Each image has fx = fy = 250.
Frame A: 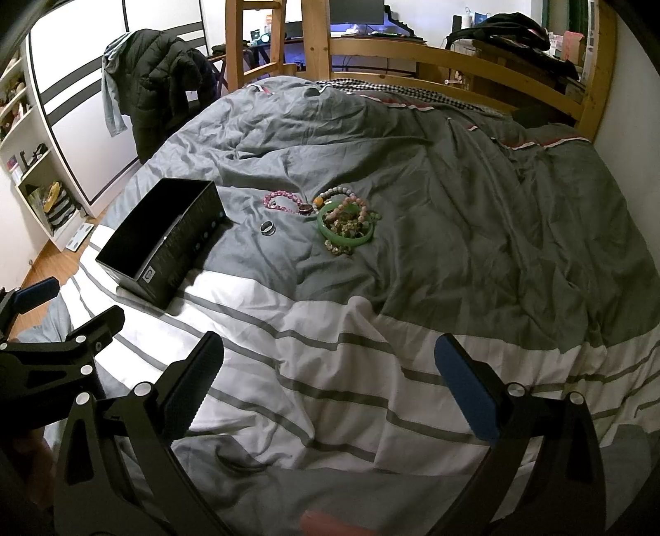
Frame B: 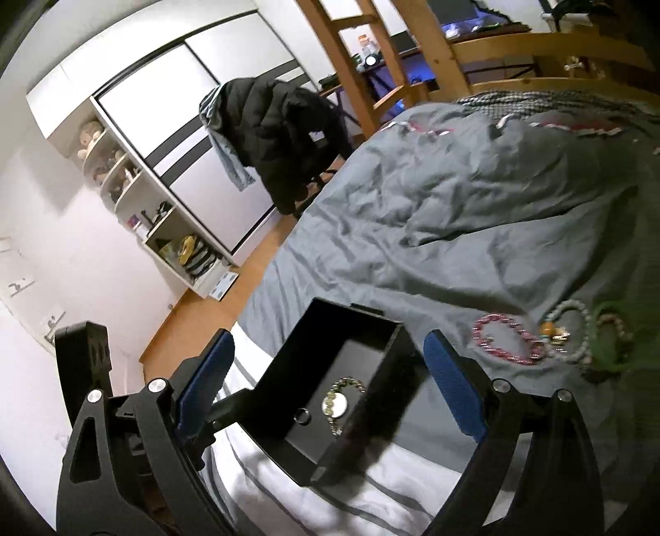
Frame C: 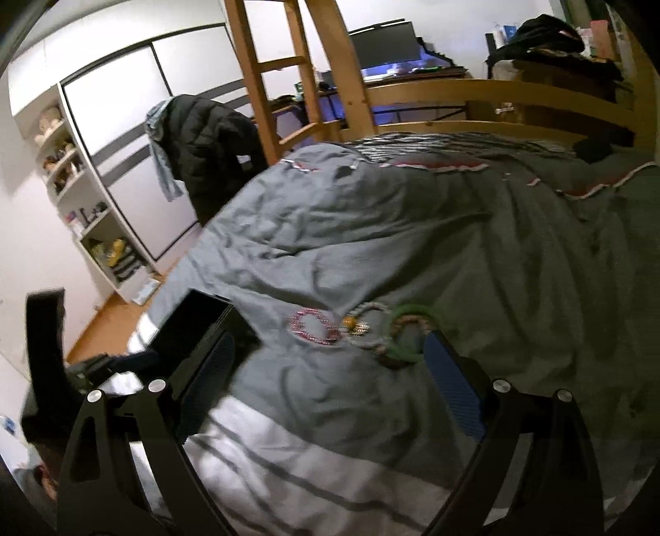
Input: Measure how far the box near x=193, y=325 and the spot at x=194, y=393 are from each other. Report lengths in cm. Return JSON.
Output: {"value_cm": 35.7}
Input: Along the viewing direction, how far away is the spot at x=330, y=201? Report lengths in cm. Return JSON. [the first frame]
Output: {"value_cm": 37.0}
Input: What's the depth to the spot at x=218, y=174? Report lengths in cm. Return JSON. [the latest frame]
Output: {"value_cm": 129.4}
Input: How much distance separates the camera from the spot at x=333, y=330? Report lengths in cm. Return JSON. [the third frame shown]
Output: {"value_cm": 31.2}
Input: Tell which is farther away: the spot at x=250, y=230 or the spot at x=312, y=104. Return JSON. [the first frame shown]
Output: {"value": "spot at x=312, y=104"}
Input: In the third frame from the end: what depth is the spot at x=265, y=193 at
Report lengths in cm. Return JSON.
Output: {"value_cm": 38.0}
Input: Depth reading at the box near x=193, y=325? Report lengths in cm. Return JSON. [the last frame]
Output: {"value_cm": 37.5}
